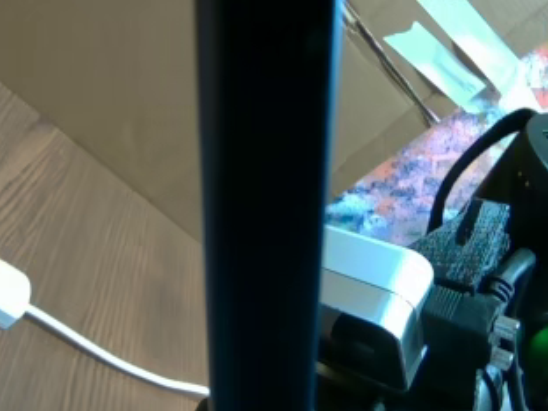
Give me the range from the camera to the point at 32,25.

Around 79.5 cm.

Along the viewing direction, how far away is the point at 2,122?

Around 77.6 cm.

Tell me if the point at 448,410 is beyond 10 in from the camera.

No.

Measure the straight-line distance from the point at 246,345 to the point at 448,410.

Around 14.9 cm.

